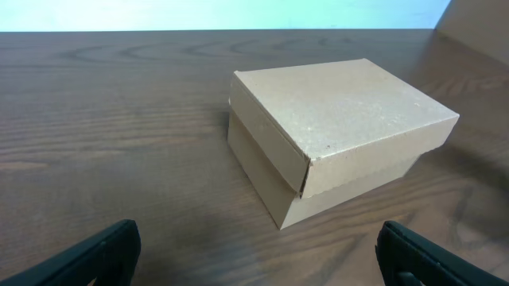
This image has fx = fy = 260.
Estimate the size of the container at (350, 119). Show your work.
True span ≈ 21.5 cm
Edges: (237, 159), (408, 84)
Apparent span = √((408 − 237)² + (159 − 84)²) = 187 px
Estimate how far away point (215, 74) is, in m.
0.451
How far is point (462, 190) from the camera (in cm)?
33.4
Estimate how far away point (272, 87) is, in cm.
25.0
